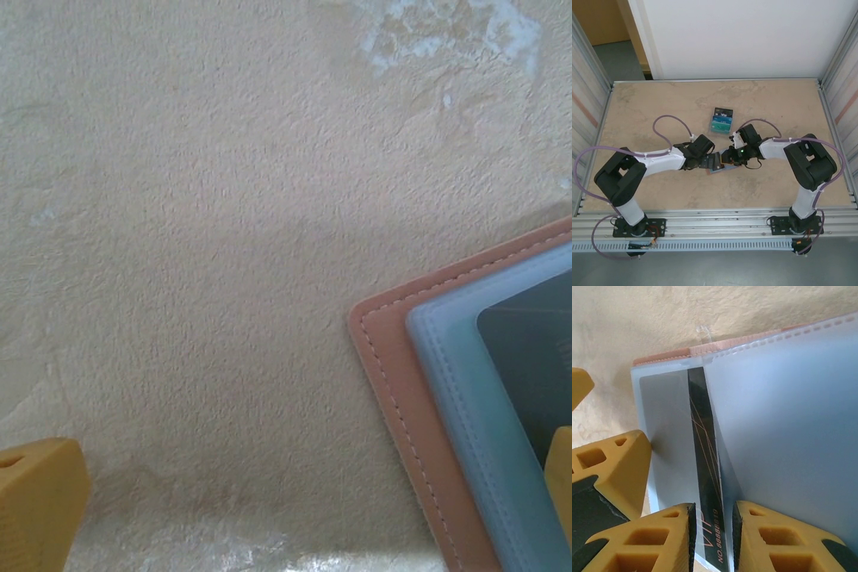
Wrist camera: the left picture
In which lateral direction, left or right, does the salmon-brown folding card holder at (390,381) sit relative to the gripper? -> Right, that's it.
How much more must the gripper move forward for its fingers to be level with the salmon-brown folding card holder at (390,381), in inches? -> It's 0.6 in.
